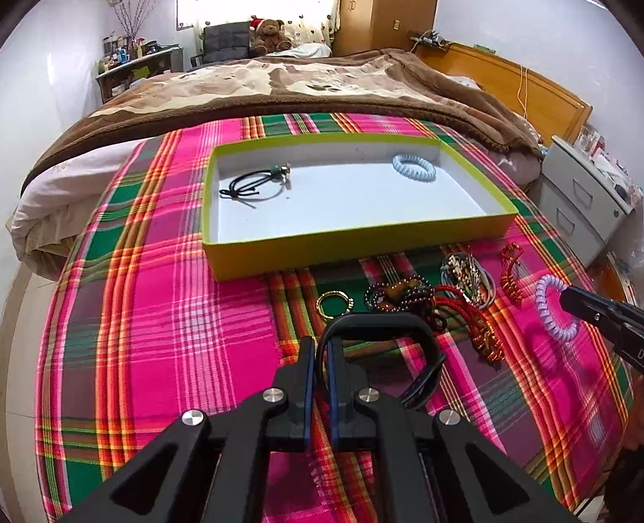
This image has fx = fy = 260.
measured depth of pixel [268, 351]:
14 centimeters
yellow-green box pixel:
[357, 243]
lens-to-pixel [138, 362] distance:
12 centimeters
